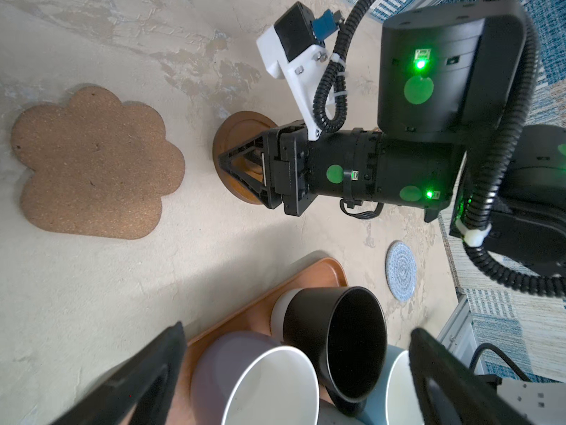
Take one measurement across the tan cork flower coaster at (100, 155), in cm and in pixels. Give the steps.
True size ~ 12.1 cm
Edges: (89, 235), (104, 89)
Size in the image = sqrt((104 - 89)**2 + (235 - 89)**2) = 147 px
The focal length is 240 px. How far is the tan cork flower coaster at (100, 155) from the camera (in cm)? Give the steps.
Distance = focal length * true size / size in the image = 240 * 12.1 / 147 = 19.8 cm
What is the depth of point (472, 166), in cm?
14.3
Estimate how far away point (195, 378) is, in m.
0.209
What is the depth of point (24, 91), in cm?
18.5
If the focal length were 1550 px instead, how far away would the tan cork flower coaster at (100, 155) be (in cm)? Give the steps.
Distance = focal length * true size / size in the image = 1550 * 12.1 / 147 = 127.6 cm
